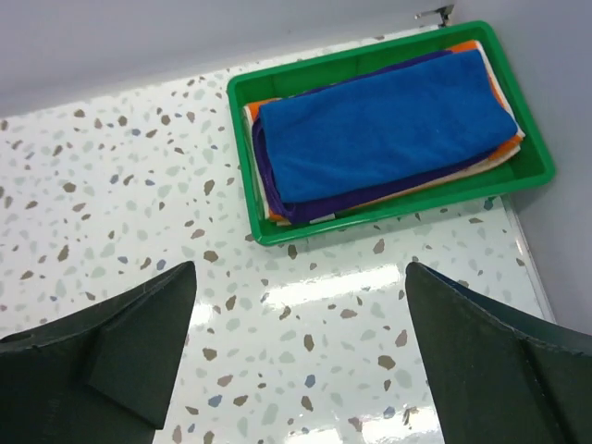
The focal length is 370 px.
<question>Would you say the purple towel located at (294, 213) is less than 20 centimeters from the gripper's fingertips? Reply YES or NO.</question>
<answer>NO</answer>
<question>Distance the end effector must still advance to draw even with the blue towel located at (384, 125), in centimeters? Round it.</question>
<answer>32</answer>
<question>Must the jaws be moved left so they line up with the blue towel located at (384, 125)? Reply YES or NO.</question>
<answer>NO</answer>
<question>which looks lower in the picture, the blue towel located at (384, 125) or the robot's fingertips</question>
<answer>the robot's fingertips</answer>
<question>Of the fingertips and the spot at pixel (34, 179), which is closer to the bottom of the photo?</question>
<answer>the fingertips</answer>
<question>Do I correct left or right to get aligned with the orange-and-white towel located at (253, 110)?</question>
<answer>left</answer>
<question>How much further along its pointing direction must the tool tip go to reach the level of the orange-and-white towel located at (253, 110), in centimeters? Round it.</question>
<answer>36</answer>
